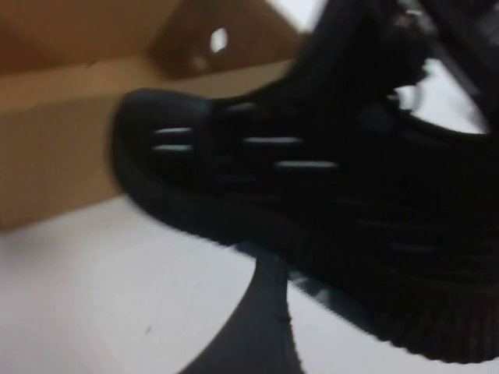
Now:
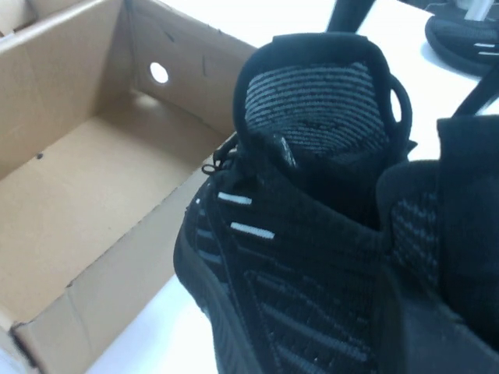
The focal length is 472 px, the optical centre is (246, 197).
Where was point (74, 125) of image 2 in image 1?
[130, 55]
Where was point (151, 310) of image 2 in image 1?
[118, 206]
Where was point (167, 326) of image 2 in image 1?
[125, 222]
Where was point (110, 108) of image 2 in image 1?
[166, 56]
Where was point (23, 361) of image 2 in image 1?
out of view
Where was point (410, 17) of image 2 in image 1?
hidden
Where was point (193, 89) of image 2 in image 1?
[240, 61]
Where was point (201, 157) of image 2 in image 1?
hidden
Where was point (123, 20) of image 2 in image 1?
out of view
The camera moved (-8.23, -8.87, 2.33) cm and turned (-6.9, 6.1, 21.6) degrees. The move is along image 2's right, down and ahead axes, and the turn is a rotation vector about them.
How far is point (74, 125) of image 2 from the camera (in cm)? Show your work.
In image 1: (130, 55)
Lens distortion: small
Without the rotation = (130, 55) rotated by (6.9, -6.1, -21.6) degrees = (11, 53)
Shift in y = 53 - 125 = -72 px
Pixels from centre = 53 - 197 = -144 px
Depth = (focal length * move down - pixels from centre * move ahead) / shift = (472 * (-8.87) - (-144) * 2.33) / (-72) = (-4186.64 - (-335.52)) / (-72) = -3851.12 / (-72) = 53.5 cm
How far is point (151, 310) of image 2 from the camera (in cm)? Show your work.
In image 1: (118, 206)
Lens distortion: small
Without the rotation = (118, 206) rotated by (6.9, -6.1, -21.6) degrees = (66, 207)
Shift in y = 207 - 310 = -103 px
Pixels from centre = 207 - 197 = 10 px
Depth = (focal length * move down - pixels from centre * move ahead) / shift = (472 * (-8.87) - 10 * 2.33) / (-103) = (-4186.64 - 23.3) / (-103) = -4209.94 / (-103) = 40.9 cm
